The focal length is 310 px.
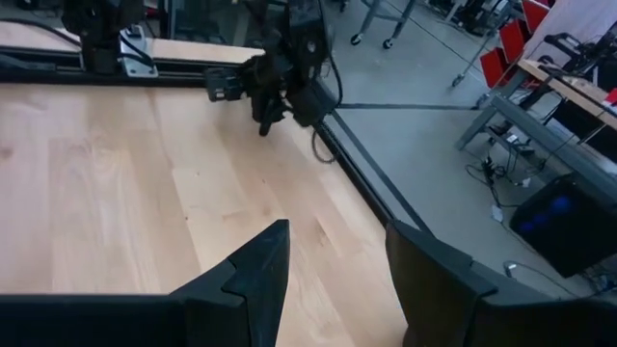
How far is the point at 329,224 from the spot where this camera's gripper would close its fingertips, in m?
0.389

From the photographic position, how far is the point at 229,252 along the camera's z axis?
402 mm

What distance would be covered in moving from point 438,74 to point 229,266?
444.0 cm

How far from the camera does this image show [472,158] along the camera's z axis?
270.9cm

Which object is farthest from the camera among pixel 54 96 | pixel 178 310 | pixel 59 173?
pixel 54 96

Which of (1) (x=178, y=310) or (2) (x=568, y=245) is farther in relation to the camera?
(2) (x=568, y=245)

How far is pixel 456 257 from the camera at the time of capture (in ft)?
0.248

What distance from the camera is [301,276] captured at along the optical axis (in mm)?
414

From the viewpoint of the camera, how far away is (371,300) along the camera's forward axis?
16.68 inches

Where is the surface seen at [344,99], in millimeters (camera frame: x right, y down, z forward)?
(293, -643, 2648)

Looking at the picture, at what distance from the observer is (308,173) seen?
22.04 inches

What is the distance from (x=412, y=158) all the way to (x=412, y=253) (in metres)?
2.409

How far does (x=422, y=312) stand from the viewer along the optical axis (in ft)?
0.258

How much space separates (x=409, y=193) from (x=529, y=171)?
43.73 inches

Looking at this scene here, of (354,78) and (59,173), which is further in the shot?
(354,78)

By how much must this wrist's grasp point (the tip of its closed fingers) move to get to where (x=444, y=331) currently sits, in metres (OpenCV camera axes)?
(0.019, 0.016, -0.040)

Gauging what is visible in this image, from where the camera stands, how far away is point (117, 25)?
0.471m

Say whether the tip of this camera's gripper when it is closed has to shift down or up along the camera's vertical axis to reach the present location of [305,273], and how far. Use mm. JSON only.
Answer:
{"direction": "down", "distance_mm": 113}

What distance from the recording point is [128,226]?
37.9cm

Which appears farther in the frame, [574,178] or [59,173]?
[574,178]

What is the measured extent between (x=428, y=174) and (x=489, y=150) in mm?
1000

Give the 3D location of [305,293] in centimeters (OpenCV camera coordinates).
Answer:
(-0.7, 15.1, 39.8)

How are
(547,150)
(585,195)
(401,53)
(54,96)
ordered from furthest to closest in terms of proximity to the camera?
(401,53)
(547,150)
(585,195)
(54,96)

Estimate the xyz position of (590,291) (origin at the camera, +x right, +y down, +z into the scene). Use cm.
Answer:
(180.0, 74.6, 198.4)

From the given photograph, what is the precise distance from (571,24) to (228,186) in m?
3.791

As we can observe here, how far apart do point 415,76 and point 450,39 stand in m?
2.159

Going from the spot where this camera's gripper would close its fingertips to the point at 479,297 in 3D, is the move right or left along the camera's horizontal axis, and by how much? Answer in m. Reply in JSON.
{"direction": "right", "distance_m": 0.021}
